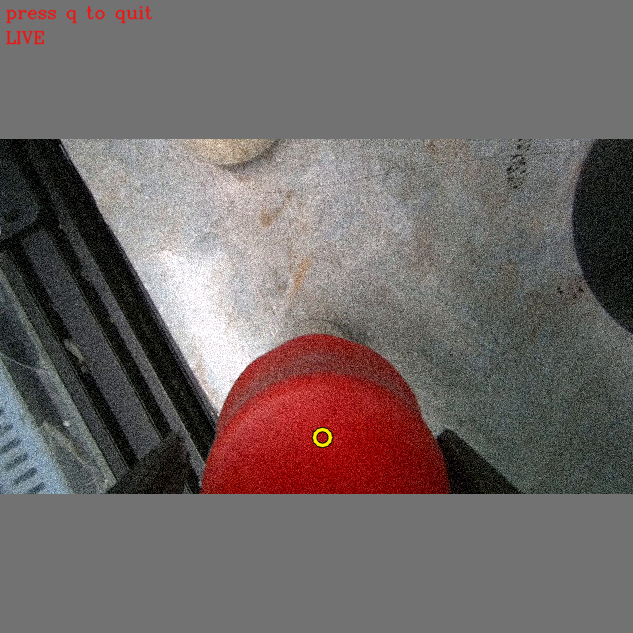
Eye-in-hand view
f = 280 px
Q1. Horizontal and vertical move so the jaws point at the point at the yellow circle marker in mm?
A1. right 4mm, up 28mm

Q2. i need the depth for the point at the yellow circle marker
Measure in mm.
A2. 66mm

